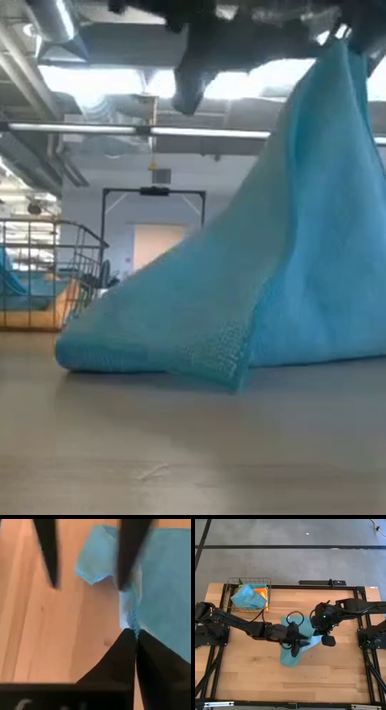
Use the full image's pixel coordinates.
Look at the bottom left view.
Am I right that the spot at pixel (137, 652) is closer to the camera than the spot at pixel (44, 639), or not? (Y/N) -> Y
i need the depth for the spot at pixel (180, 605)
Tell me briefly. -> It's roughly 31.0 cm from the lens.
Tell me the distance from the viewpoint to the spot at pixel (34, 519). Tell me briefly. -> 11.2 cm, roughly.
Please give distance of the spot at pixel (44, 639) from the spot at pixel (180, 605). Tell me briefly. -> It comes to 22.3 cm.
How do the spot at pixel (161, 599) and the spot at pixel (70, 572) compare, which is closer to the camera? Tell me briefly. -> That's the spot at pixel (161, 599).
